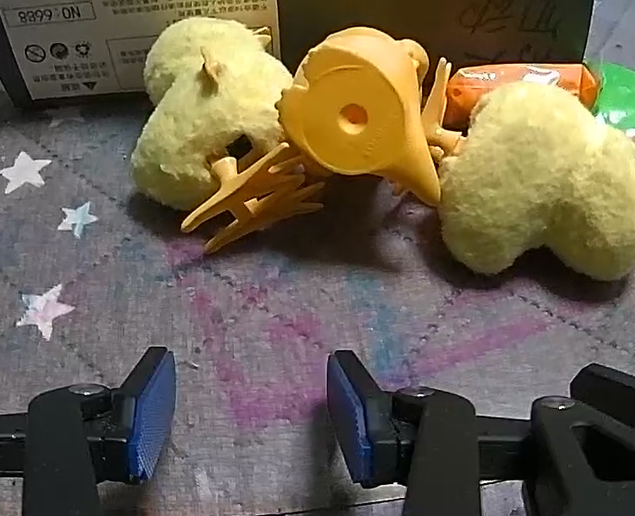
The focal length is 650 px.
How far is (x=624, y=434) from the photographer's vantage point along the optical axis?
0.087 meters

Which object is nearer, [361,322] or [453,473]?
[453,473]

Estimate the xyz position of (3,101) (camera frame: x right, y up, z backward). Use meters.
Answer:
(-0.159, 0.078, -0.290)

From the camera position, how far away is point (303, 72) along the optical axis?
18.6cm

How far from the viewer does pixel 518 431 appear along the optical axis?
102mm

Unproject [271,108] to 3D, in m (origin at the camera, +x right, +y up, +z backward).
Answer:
(-0.015, 0.049, -0.205)

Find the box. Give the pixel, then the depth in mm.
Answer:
[423, 16], 254 mm

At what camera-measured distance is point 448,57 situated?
0.891ft

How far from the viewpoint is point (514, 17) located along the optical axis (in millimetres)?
258

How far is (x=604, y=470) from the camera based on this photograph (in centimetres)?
8.7

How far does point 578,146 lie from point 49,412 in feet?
0.546

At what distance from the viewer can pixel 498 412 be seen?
0.179m

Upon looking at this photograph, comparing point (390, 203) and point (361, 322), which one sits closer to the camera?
point (361, 322)

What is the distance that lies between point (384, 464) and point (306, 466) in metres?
0.069

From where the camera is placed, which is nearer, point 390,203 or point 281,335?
point 281,335

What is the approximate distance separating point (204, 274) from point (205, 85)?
0.064m

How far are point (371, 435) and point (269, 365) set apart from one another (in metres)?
0.087

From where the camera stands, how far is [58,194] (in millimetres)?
241

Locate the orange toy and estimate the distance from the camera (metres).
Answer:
[362, 120], 0.188 metres
